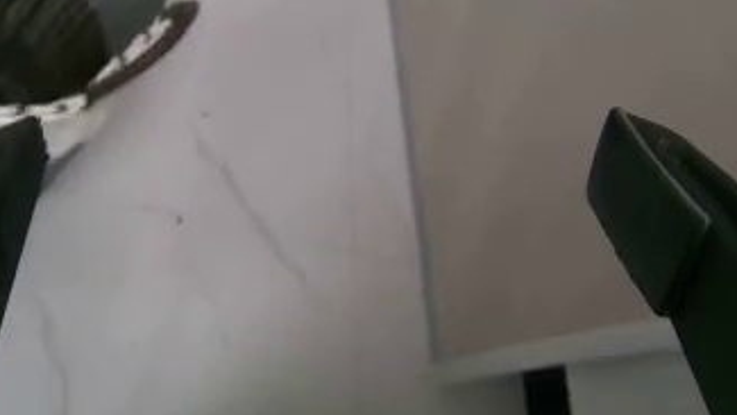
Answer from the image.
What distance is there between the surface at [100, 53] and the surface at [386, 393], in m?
That's roughly 0.68 m.
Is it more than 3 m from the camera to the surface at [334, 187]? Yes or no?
no
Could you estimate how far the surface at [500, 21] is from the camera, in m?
The camera is 1.28 m from the surface at [500, 21].
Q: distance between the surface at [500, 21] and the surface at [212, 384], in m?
Straight line: 0.76 m.
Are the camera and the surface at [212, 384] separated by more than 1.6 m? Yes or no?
no
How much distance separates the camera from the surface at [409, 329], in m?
About 1.26 m from the camera.
